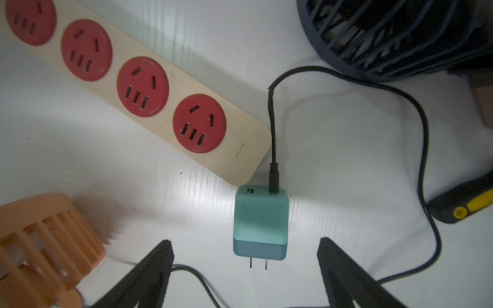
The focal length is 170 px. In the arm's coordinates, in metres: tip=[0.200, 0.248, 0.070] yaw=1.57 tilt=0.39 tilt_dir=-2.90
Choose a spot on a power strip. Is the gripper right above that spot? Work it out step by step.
Power strip: pixel (213, 132)
Going straight down, the gripper lands at: (249, 224)
Error right in the image: about -0.025 m
Error up in the image: about 0.060 m
Image right, in the arm's axes = (cos(yaw), sin(yaw)) = (cos(1.57), sin(1.57)) = (0.001, 1.000)
Image up, in the arm's axes = (-sin(yaw), cos(yaw)) = (-1.000, 0.001)
Move = error right * image right + error up * image up = -0.025 * (0.001, 1.000) + 0.060 * (-1.000, 0.001) = (-0.060, -0.025) m
Goal = tip + move = (0.200, 0.248) + (-0.060, -0.025) = (0.140, 0.223) m
Length of the move = sqrt((-0.060)^2 + (-0.025)^2) = 0.065 m
Lined up (within 0.02 m)? 0.065 >= 0.02, so no
